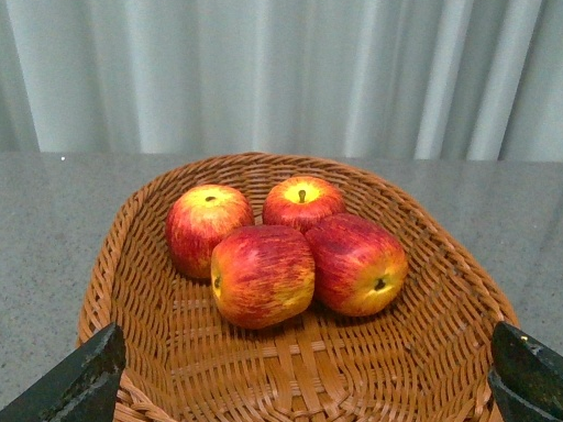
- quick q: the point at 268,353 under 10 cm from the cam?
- Nope
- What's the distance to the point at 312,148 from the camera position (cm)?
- Roughly 68.7 cm.
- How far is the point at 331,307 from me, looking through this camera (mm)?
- Somewhere near 299 mm.
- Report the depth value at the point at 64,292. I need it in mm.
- About 340 mm.
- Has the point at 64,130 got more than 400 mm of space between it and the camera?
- Yep
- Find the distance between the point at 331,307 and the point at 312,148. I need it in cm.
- About 42.0 cm.
